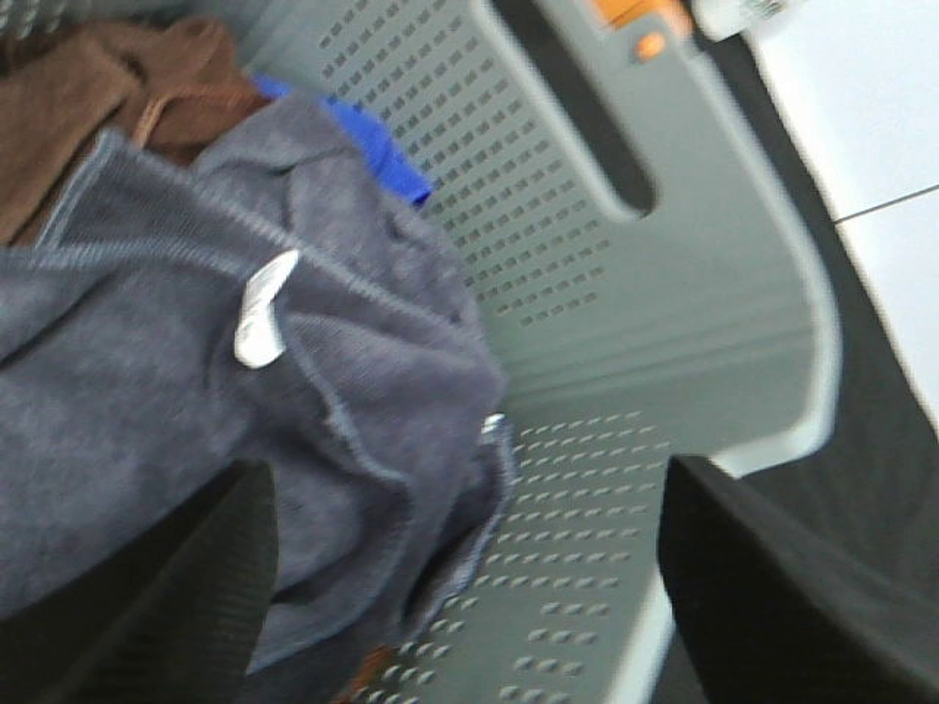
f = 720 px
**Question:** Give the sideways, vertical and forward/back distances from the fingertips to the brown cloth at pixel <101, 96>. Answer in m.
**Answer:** In gripper coordinates, the offset from the fingertips to the brown cloth at pixel <101, 96> is 0.115 m to the left, 0.057 m up and 0.145 m forward.

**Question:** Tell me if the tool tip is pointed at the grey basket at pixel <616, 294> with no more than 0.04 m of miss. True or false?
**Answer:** False.

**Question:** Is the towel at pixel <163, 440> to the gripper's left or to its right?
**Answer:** From the hand's current position, the towel at pixel <163, 440> is to the left.

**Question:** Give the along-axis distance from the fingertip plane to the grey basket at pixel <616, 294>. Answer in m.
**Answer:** The approach depth from the fingertips to the grey basket at pixel <616, 294> is about 0.211 m.

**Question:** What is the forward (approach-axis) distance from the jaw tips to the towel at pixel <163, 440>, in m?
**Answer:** The towel at pixel <163, 440> lies ahead of the gripper tips, along the gripper axis, by 0.097 m.

